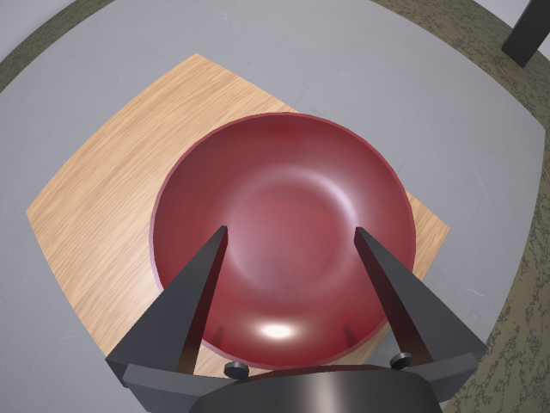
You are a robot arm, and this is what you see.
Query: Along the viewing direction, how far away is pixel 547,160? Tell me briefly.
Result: From the viewpoint of this photo, pixel 547,160 is 1.269 m away.
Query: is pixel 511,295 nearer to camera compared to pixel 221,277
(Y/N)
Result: N
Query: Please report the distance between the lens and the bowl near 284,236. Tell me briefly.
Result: The distance from the camera to the bowl near 284,236 is 0.185 m.
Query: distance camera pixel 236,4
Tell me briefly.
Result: Pixel 236,4 lies at roughly 0.309 m from the camera.
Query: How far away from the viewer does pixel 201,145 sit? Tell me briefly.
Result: Pixel 201,145 is at a depth of 0.181 m.
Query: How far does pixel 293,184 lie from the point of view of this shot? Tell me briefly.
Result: Pixel 293,184 is at a depth of 0.199 m.
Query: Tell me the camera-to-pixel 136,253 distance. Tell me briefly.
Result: The distance between the lens and pixel 136,253 is 0.184 m.
